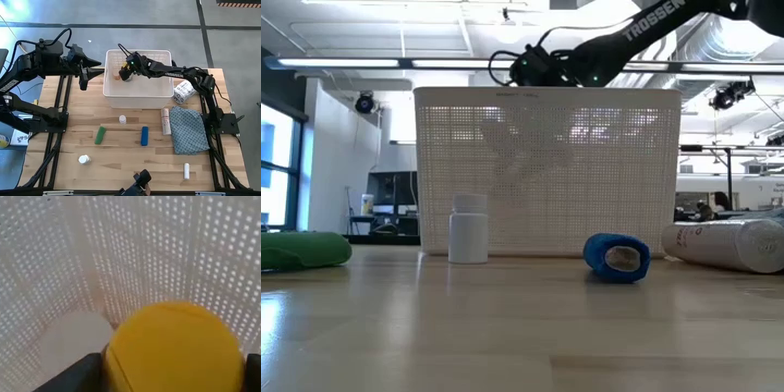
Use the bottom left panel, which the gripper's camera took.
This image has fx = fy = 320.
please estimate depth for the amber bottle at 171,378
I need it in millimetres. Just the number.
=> 96
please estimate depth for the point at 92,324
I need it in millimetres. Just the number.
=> 208
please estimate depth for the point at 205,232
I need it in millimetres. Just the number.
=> 123
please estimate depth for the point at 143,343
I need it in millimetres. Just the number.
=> 101
